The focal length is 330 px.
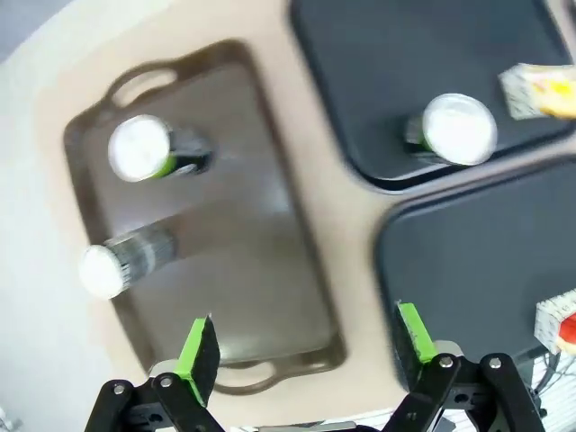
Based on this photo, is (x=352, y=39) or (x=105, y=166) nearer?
(x=352, y=39)

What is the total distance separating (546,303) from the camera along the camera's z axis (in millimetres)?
326

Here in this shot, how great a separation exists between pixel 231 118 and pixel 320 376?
1.104 ft

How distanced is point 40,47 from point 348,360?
2.204 ft

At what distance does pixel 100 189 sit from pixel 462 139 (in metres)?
0.41

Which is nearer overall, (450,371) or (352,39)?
(450,371)

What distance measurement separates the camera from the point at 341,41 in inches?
12.42

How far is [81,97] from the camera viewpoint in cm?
36.8

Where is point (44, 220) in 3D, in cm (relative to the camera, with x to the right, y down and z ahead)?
(-38.2, -0.1, 41.2)

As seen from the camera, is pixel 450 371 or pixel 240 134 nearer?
pixel 450 371

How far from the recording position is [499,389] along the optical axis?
71mm

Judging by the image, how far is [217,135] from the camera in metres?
0.35

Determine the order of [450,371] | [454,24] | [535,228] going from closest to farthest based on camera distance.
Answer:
[450,371] < [454,24] < [535,228]

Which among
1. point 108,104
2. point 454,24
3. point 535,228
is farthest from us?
point 108,104

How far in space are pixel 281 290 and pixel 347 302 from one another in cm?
7.9

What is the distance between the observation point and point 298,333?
378mm

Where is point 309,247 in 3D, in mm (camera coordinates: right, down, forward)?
(23, 29, 358)

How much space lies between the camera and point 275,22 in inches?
12.62

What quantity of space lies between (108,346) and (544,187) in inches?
25.70

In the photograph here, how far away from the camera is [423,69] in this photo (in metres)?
0.31

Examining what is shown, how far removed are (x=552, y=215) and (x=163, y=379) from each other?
1.425ft

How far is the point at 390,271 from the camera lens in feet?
1.16

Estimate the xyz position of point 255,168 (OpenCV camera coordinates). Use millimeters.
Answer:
(-36, -56, 351)
